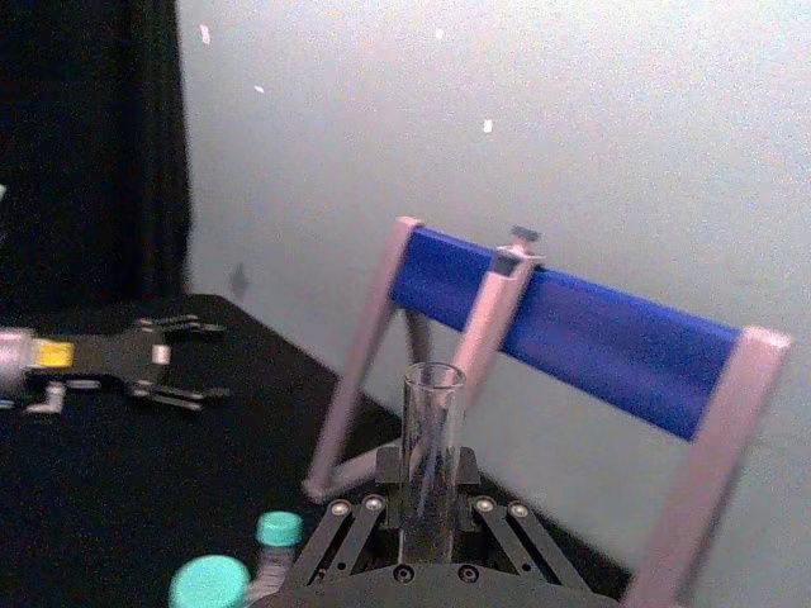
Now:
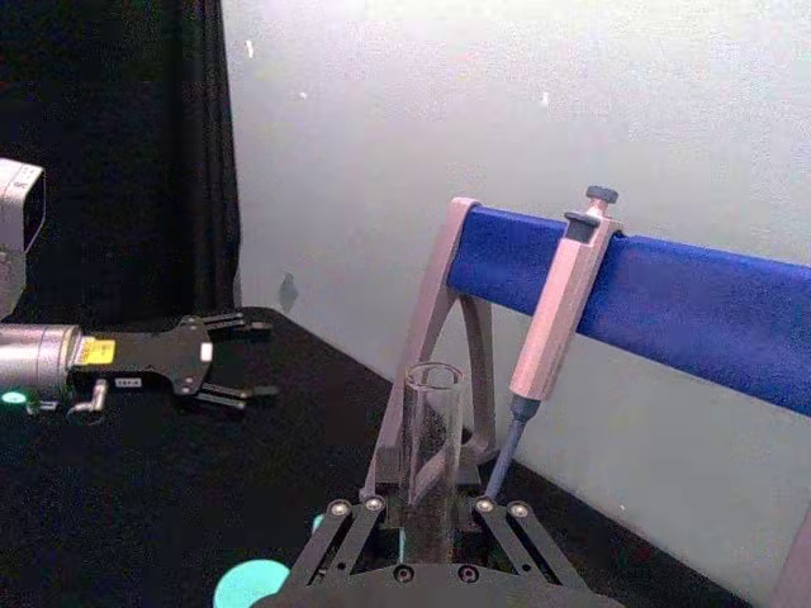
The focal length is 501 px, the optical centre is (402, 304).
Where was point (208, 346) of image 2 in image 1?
[163, 349]
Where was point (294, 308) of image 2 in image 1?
[246, 297]
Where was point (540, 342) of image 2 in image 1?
[468, 363]
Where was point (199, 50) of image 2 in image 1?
[148, 30]
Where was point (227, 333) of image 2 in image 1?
[181, 335]
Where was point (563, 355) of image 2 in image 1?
[488, 374]
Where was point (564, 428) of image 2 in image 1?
[497, 426]
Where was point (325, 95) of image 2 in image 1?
[279, 92]
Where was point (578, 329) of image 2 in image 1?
[502, 349]
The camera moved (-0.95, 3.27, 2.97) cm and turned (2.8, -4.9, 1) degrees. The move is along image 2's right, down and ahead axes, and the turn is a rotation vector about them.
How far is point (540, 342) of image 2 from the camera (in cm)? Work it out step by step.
In image 1: (468, 363)
Lens distortion: small
Corrected for the turn = (468, 363) rotated by (-2.8, 4.9, -1) degrees = (514, 388)
Shift in y = 388 - 342 = 46 px
Pixels from centre = 388 - 304 = 84 px
Depth = (focal length * move down - pixels from centre * move ahead) / shift = (501 * 3.27 - 84 * 2.97) / 46 = (1638.27 - 249.48) / 46 = 1388.79 / 46 = 30.2 cm
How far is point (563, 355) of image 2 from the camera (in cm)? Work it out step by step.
In image 1: (488, 374)
Lens distortion: small
Corrected for the turn = (488, 374) rotated by (-2.8, 4.9, -1) degrees = (535, 399)
Shift in y = 399 - 355 = 44 px
Pixels from centre = 399 - 304 = 95 px
Depth = (focal length * move down - pixels from centre * move ahead) / shift = (501 * 3.27 - 95 * 2.97) / 44 = (1638.27 - 282.15) / 44 = 1356.12 / 44 = 30.8 cm
